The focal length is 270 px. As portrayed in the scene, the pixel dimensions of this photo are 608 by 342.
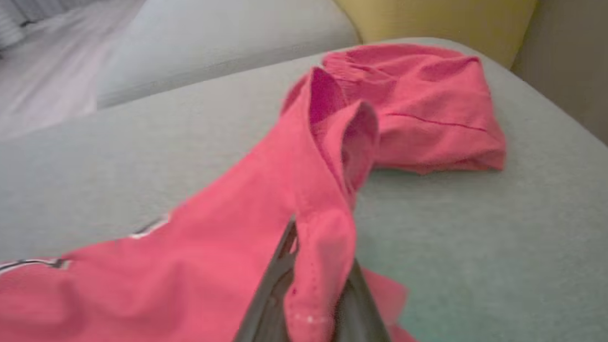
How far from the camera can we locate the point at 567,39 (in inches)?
18.81

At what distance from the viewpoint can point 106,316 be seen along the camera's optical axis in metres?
0.15

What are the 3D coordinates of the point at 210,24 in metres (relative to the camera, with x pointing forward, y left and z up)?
(0.590, 0.192, 0.301)

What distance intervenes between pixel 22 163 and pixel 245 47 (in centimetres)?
38.2

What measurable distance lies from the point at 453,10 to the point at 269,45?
32.7 cm

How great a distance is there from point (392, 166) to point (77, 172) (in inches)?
11.95

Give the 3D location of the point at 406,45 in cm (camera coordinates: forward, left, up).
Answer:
(26.4, -9.7, 11.9)

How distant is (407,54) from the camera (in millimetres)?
260

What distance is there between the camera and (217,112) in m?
0.31

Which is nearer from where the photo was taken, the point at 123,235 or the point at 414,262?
the point at 414,262

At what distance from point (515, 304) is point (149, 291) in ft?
0.70

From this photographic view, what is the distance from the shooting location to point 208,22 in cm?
59.9

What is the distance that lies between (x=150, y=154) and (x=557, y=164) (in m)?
0.36

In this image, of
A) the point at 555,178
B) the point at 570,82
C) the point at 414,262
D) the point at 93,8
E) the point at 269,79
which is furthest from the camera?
the point at 93,8

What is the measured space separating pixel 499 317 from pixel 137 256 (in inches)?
8.90

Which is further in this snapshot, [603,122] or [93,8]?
[93,8]

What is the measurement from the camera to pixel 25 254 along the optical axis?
0.21 meters

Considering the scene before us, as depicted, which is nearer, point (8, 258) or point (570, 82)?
point (8, 258)

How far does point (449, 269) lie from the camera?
0.541 ft

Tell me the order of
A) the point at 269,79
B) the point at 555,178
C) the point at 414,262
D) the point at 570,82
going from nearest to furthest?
the point at 414,262 → the point at 555,178 → the point at 269,79 → the point at 570,82

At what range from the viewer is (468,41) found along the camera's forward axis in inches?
20.43

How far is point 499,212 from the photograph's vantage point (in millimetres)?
186

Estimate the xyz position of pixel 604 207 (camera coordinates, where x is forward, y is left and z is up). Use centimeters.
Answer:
(18.0, -21.7, -2.5)
